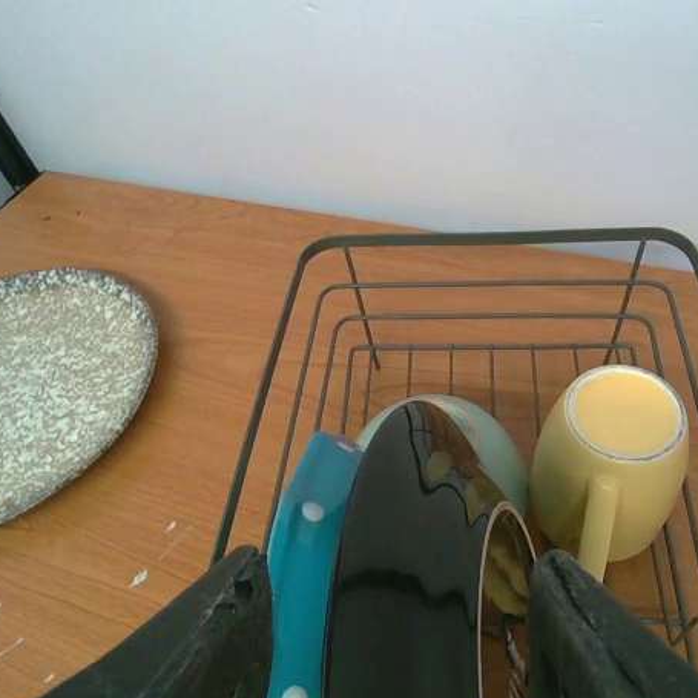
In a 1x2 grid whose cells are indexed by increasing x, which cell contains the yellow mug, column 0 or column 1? Column 1.
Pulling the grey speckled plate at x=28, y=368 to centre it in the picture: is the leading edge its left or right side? Right.
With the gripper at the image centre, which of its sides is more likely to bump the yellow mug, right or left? Right.
